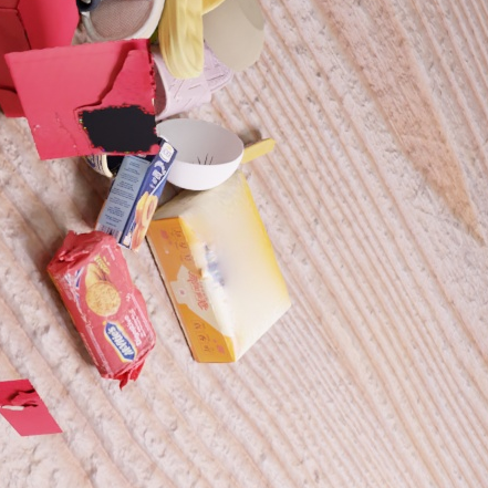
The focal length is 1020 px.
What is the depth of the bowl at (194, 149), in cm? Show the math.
Endpoints: (158, 136), (238, 136)
Actual size ≈ 9.7 cm
Size in pixels = 238 - 158 = 80 px
Distance from the camera = focal length × actual size / size in pixels = 1020 × 9.7 / 80 = 123.7 cm
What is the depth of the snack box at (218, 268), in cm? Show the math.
Endpoints: (185, 192), (247, 351)
Actual size ≈ 21.0 cm
Size in pixels = √((247 - 185)² + (351 - 192)²) = 171 px
Distance from the camera = focal length × actual size / size in pixels = 1020 × 21.0 / 171 = 125.3 cm
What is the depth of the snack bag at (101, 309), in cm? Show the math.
Endpoints: (68, 231), (139, 374)
Actual size ≈ 17.2 cm
Size in pixels = √((139 - 68)² + (374 - 231)²) = 160 px
Distance from the camera = focal length × actual size / size in pixels = 1020 × 17.2 / 160 = 109.7 cm
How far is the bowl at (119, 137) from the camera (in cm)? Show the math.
Endpoints: (80, 120), (155, 120)
Actual size ≈ 8.5 cm
Size in pixels = 155 - 80 = 75 px
Distance from the camera = focal length × actual size / size in pixels = 1020 × 8.5 / 75 = 115.6 cm
